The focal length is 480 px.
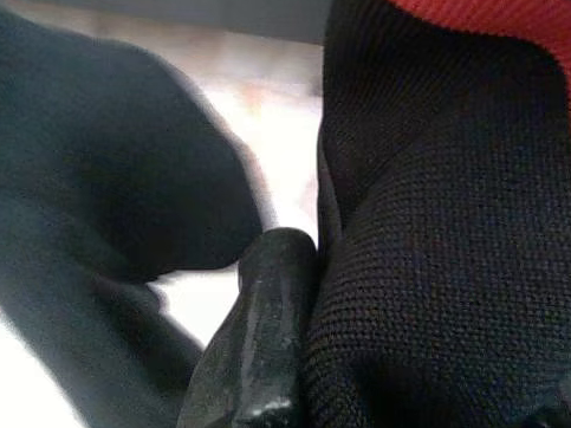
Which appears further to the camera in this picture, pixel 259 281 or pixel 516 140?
pixel 259 281

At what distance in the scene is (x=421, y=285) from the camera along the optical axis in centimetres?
5.2

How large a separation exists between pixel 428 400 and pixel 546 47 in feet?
0.14

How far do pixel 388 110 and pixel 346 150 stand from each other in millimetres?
12

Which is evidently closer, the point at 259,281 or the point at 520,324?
the point at 520,324

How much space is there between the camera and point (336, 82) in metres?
0.07

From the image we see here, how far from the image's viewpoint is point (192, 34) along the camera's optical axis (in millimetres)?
831

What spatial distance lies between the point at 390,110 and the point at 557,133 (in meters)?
0.02

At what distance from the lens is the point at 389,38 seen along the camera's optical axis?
60 millimetres

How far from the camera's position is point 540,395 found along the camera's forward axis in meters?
0.05

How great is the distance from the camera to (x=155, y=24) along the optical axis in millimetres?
833

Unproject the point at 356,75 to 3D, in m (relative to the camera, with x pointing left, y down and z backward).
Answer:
(-0.010, -0.020, -0.069)

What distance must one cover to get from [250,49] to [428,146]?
2.704 ft

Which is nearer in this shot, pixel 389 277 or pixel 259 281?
pixel 389 277

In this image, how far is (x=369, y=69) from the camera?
6.6 centimetres

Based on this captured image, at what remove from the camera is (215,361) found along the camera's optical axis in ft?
0.21

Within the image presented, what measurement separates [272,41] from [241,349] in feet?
2.68

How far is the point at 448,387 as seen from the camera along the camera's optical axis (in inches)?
2.03

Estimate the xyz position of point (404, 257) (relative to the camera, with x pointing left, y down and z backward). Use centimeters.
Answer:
(-1.4, 0.5, -5.4)

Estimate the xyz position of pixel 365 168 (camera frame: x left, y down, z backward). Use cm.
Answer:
(-1.3, -0.7, -7.3)

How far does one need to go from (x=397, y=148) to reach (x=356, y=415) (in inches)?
1.39
